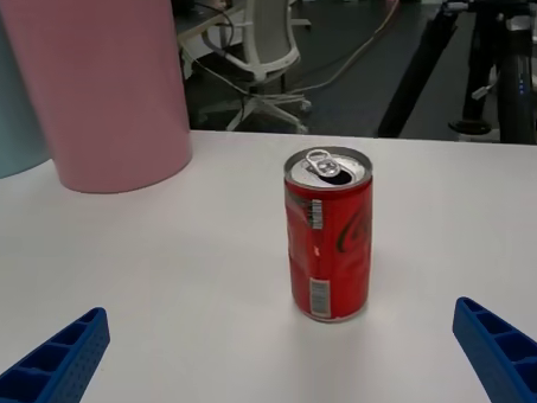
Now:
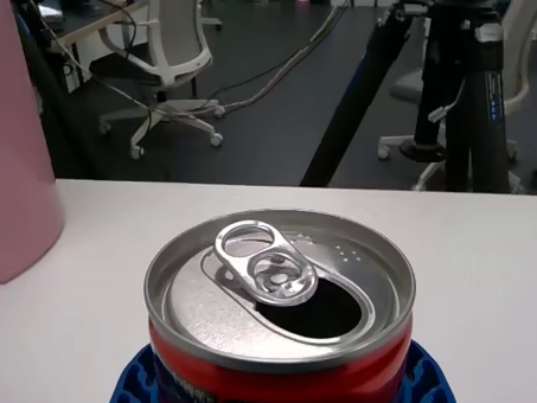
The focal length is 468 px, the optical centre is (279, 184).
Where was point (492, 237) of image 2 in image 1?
[486, 168]
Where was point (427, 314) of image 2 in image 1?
[423, 205]
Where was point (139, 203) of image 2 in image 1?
[240, 143]
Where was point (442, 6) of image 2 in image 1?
[482, 2]
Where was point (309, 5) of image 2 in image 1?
[399, 4]
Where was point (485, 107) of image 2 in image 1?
[514, 84]
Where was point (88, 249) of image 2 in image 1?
[209, 166]
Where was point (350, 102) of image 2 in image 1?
[406, 83]
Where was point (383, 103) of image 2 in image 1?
hidden
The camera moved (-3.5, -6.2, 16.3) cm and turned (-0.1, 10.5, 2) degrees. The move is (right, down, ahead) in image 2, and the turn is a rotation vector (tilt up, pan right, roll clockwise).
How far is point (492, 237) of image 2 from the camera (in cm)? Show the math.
Same point in image 1: (486, 168)
Lens distortion: small
With the camera's turn undone = (486, 168) rotated by (0.1, -10.5, -2) degrees = (390, 163)
Parallax in x = 390 - 492 = -102 px
Pixels from centre = 390 - 279 = 111 px
Depth = (focal length * move right - pixels from centre * move ahead) / parallax = (468 * (-3.5) - 111 * 16.3) / (-102) = (-1638 - 1809.3) / (-102) = -3447.3 / (-102) = 33.8 cm
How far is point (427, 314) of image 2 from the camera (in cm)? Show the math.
Same point in image 1: (423, 205)
Lens distortion: small
With the camera's turn undone = (423, 205) rotated by (0.1, -10.5, -2) degrees = (334, 200)
Parallax in y = 200 - 314 = -114 px
Pixels from centre = 200 - 184 = 16 px
Depth = (focal length * move down - pixels from centre * move ahead) / parallax = (468 * (-6.2) - 16 * 16.3) / (-114) = (-2901.6 - 260.8) / (-114) = -3162.4 / (-114) = 27.7 cm
